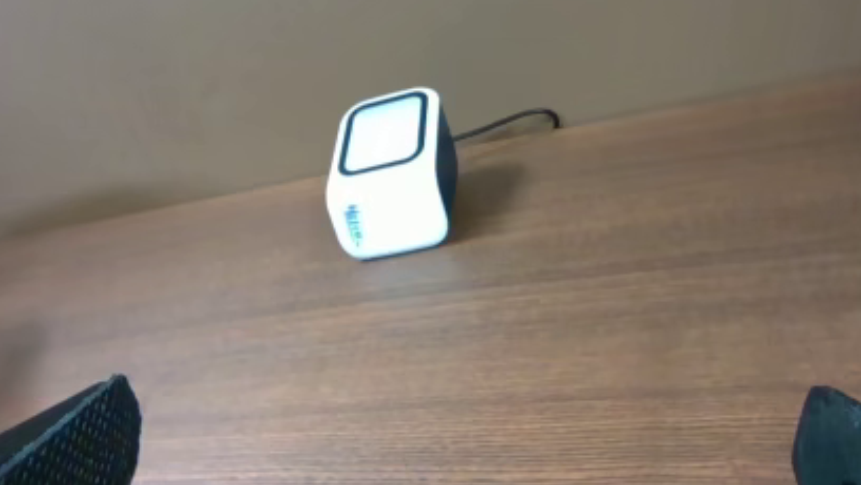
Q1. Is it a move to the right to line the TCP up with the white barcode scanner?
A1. No.

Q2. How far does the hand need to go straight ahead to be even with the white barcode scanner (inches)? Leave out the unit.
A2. 15.6

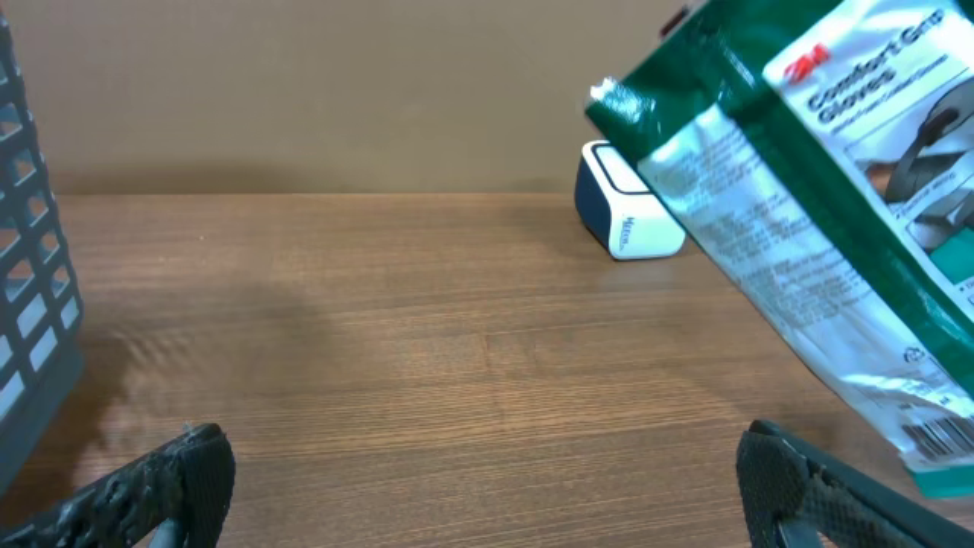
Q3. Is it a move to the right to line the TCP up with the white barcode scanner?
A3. Yes.

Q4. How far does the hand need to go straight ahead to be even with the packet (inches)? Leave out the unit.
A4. 5.4

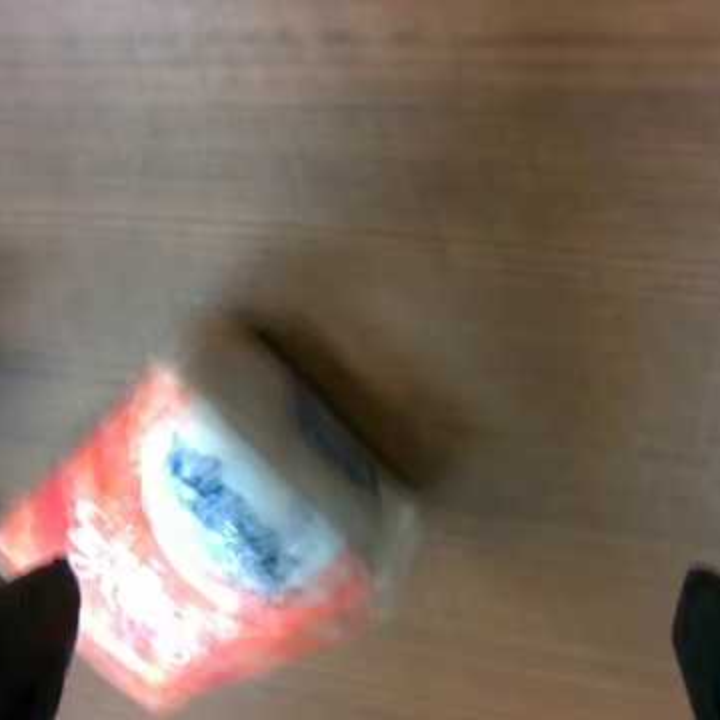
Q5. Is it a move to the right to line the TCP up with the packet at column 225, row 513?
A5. No.

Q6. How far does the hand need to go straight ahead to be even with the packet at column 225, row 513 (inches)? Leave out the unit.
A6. 0.5

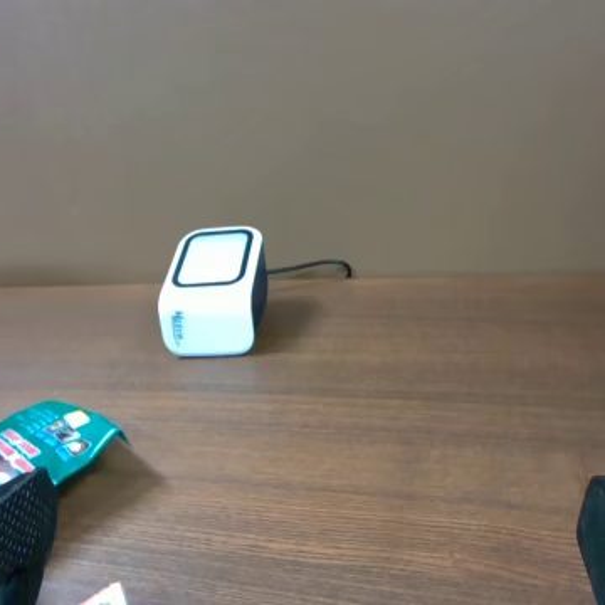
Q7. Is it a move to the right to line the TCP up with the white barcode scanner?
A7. No.

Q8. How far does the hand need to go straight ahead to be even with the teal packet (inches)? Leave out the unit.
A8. 8.8

